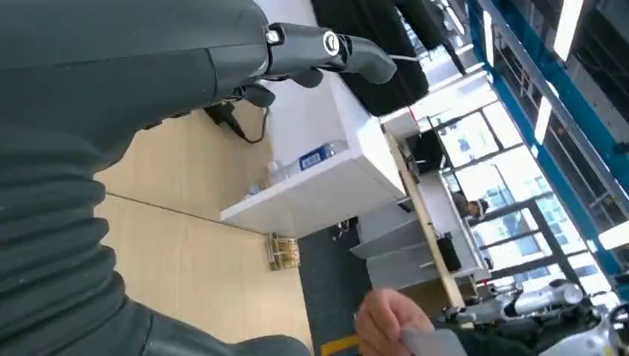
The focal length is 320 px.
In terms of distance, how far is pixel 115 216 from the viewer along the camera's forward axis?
34.8cm
